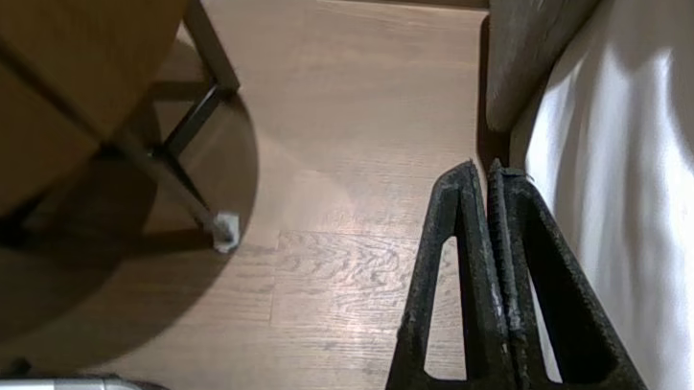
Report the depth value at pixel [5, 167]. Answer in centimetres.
37.8 centimetres

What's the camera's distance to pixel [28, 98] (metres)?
0.353 metres

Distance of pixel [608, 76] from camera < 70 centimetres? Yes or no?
yes

